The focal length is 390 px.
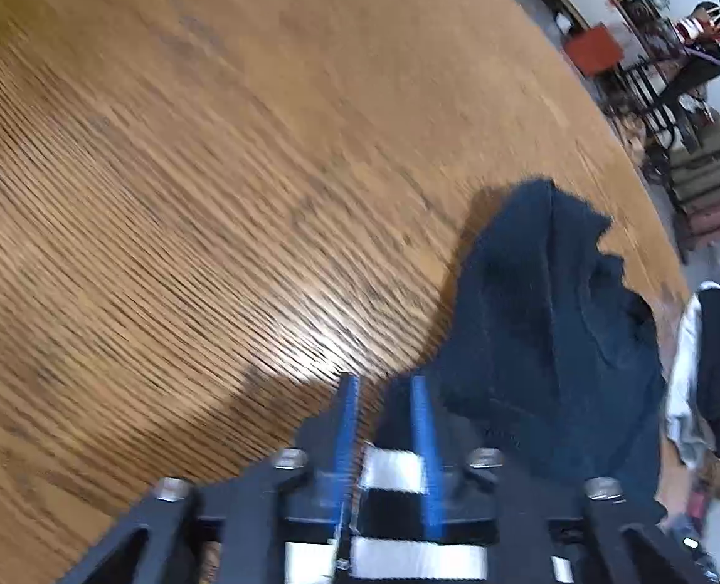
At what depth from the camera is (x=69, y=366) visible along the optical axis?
0.325 feet

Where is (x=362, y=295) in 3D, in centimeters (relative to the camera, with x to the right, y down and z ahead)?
(0.1, 0.1, 16.3)

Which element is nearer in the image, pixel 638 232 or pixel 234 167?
pixel 234 167

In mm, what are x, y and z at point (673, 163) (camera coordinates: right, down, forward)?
(2000, -825, 1758)

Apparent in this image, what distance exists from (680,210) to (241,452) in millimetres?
3056

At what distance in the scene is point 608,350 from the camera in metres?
0.26

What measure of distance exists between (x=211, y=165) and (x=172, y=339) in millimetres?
68

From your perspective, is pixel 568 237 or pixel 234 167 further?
pixel 568 237

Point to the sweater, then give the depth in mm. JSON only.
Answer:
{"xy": [547, 332], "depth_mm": 199}

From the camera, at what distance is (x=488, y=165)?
22.7cm

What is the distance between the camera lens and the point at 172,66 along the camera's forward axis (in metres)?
0.13

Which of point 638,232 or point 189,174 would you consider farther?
point 638,232

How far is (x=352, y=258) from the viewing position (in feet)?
0.54

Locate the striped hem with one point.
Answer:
[390,470]

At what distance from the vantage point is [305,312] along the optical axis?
0.488 feet

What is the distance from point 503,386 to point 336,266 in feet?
0.35

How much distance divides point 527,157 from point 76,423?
307 mm

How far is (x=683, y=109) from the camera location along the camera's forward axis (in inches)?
55.20

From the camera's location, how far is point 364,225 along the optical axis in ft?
0.56
